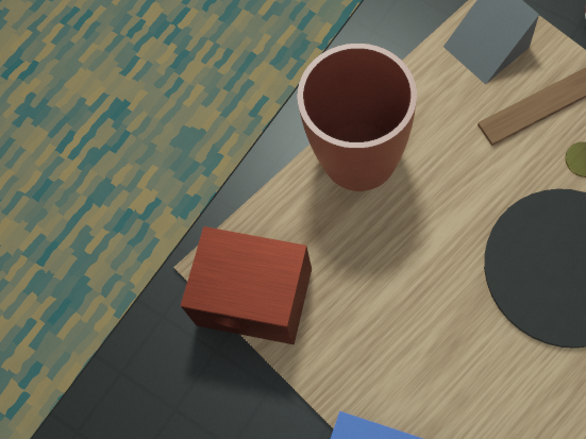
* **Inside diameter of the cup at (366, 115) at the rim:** 6.2 centimeters
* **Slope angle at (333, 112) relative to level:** 81 deg
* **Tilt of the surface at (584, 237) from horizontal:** 0 deg
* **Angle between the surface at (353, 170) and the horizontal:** 84 deg
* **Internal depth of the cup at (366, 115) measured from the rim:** 8.0 centimeters
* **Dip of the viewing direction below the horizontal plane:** 68 deg
